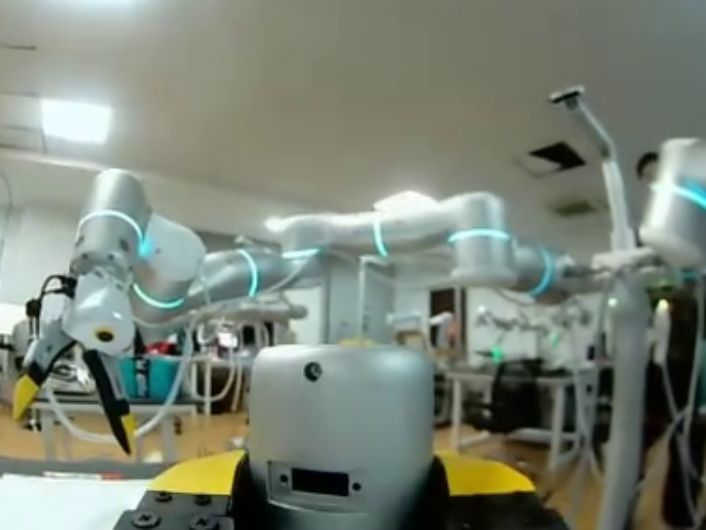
Say whether the spot at (381,96) sits closer to the lens than the spot at (332,246) does.
(A) No
(B) Yes
Answer:
(A)
Say whether the spot at (467,117) sits closer to the lens than the spot at (94,49) does.
(A) Yes
(B) No
Answer:
(B)
Say whether the spot at (23,294) sits closer to the lens than the spot at (139,135) does.
(A) Yes
(B) No
Answer:
(B)
In this picture, how far from the camera is the spot at (238,87)?
(A) 2.42m
(B) 4.92m
Answer:
(A)
Give an estimate of the distance between the spot at (23,294) and the spot at (94,49).
(A) 3.20m
(B) 6.27m
Answer:
(A)
